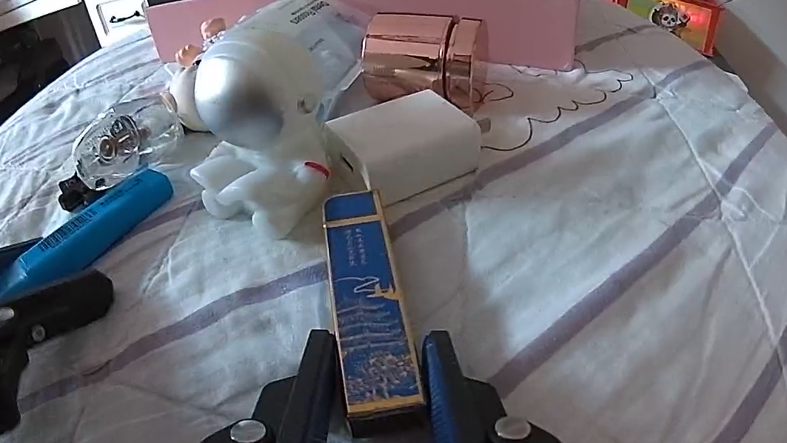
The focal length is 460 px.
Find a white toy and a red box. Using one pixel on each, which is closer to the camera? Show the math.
White toy: pixel (258, 84), depth ≈ 13.2 cm
Red box: pixel (686, 17), depth ≈ 90.3 cm
Depths: 13.2 < 90.3
Closer: white toy
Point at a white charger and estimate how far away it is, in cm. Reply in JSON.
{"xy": [398, 148], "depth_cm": 16.0}
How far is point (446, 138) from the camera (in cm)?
16.4
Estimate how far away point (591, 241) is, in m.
0.143
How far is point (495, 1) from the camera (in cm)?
21.6
